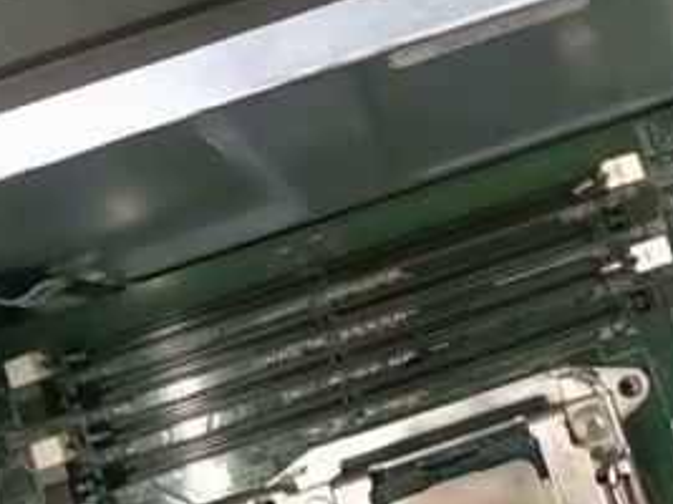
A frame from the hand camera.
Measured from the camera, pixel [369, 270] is 9.7 inches away.
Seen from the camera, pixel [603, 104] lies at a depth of 9.0 inches.
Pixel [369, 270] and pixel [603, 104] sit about 2.7 inches from each other.
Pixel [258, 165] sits 7.2 inches from the camera.
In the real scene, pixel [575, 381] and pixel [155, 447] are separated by 4.1 inches, point to point.
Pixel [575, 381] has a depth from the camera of 9.4 inches.
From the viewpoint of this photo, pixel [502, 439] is 9.3 inches away.
